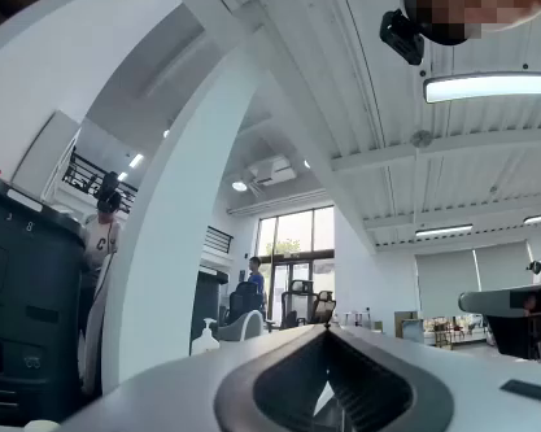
Work out how far the spot at [432, 148] is from the camera's viewpoint. I need it in metres. Roughly is fine. Answer in JSON.
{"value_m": 1.6}

Checking: how far is the spot at [376, 199] from my camera right now? I need it in metres. Roughly is fine. Answer in JSON.
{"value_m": 2.9}

Find the real distance, not the image one, between the spot at [376, 199] and the pump bottle at [206, 340]. I need it in metres. Roughly is fine. Answer in JSON.
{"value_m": 3.1}

Estimate how far from the lens the pump bottle at [206, 340] is. I need it in metres. Roughly is fine. Answer in JSON.
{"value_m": 0.7}

